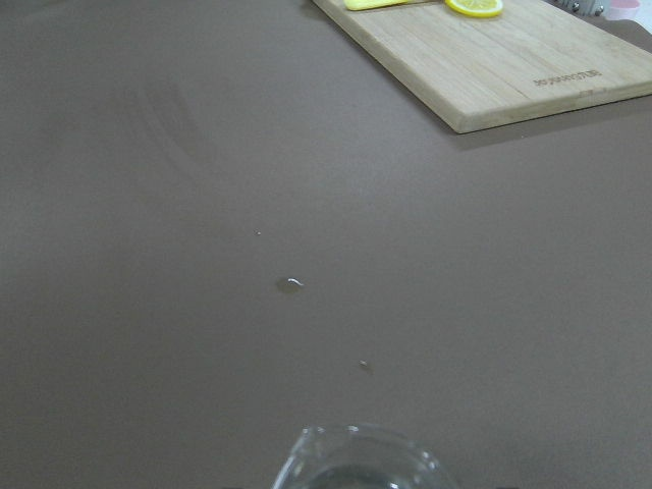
Which is further into the scene, pixel 174,466 or pixel 406,322?
Answer:
pixel 406,322
How distant is pixel 406,322 from pixel 638,145, in millimetres? No need to be exact. Digits only.
Answer:
257
Please estimate how far pixel 174,466 lies from pixel 19,208. (Unit: millimetres) No need to be exact. Digits only.
Answer:
190
How far from the camera would you say pixel 389,321 is, in millimetres? No need to be exact. Digits only.
Answer:
231
I need to know if pixel 638,145 is closer than 800 millimetres to the camera. Write 1 for yes and 0 for no.
Answer:
1
Nearer to camera: pixel 172,169, or pixel 233,84?
Answer:
pixel 172,169
